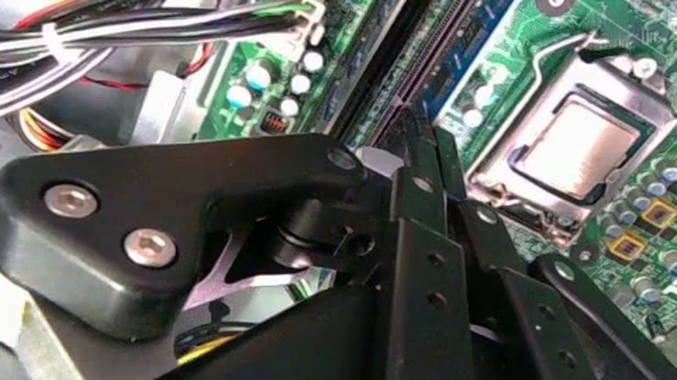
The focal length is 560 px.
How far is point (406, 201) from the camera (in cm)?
11.5
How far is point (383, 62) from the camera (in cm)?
18.1
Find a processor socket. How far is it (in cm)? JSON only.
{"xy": [577, 145], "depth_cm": 19.2}
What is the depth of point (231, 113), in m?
0.19
